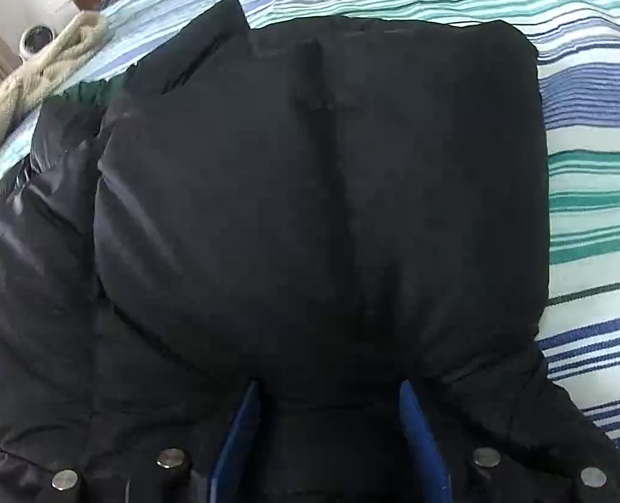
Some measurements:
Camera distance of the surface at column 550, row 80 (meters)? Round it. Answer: 0.15m.
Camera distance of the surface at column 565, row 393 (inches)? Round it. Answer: 3in.
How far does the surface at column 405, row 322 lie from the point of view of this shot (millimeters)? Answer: 100mm.
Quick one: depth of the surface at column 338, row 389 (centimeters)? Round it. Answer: 10cm.
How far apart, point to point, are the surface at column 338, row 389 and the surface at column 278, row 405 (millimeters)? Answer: 19mm.
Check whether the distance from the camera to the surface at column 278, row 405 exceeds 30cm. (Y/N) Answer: N.
